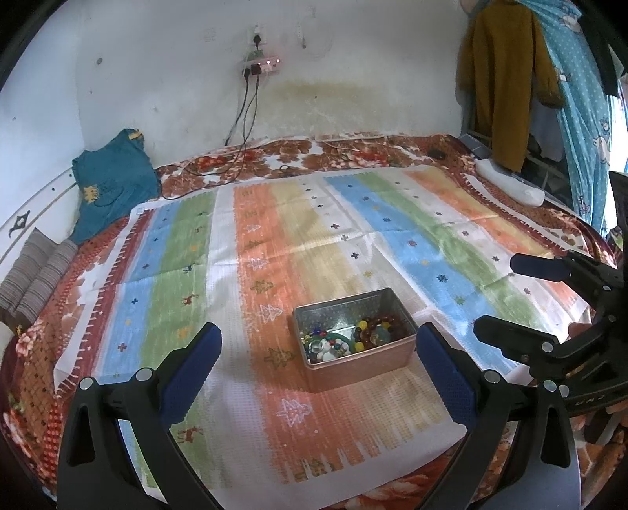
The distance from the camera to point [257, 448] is 19.9 centimetres.
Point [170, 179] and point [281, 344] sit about 88.0 centimetres from each other.
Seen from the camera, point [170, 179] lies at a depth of 82.8 centimetres.
